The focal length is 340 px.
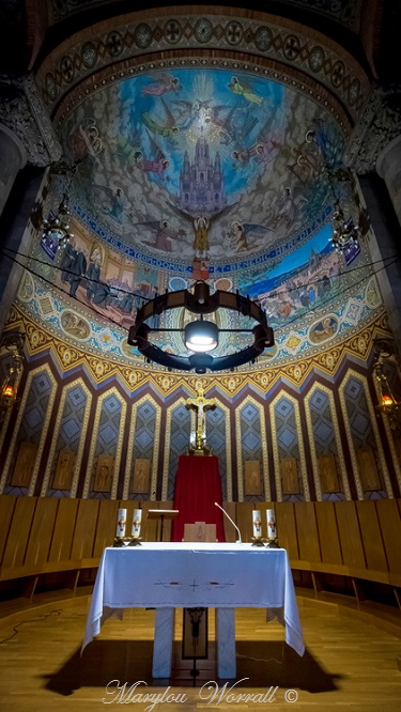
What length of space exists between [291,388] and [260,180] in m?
7.54

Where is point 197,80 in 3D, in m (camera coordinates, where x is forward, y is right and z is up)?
(10.31, -0.10, 8.45)

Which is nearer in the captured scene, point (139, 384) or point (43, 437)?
point (43, 437)

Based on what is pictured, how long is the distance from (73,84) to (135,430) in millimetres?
8720

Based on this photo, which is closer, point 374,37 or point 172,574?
point 172,574

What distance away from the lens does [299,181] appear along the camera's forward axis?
11156 mm

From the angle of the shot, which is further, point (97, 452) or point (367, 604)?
point (97, 452)

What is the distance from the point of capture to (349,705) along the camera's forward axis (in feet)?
9.68

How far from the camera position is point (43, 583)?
734 centimetres

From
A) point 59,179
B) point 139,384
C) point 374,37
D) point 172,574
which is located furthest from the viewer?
point 139,384

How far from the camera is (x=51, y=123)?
6.82 meters

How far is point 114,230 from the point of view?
11.8 meters

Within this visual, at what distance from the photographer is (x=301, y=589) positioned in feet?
26.3

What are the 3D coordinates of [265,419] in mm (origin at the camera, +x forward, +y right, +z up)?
(10258, 1990, -1941)

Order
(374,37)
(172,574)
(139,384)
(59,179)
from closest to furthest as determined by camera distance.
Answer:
1. (172,574)
2. (374,37)
3. (59,179)
4. (139,384)

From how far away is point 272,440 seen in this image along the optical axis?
992 centimetres

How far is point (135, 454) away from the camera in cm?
973

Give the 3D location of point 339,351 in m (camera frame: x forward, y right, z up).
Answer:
(9.03, 3.73, 0.13)

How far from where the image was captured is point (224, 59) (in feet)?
27.6

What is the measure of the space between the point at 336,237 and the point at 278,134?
5.18m

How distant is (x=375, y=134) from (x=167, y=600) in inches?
320

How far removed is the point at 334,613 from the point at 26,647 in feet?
17.6

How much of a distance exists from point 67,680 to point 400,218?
7.63 metres
